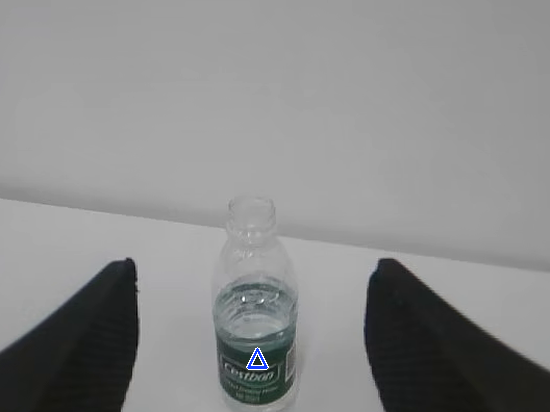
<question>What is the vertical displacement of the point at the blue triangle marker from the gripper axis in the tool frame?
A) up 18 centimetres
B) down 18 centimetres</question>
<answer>B) down 18 centimetres</answer>
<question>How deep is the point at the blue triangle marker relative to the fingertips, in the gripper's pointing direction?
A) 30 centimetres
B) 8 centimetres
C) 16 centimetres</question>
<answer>C) 16 centimetres</answer>
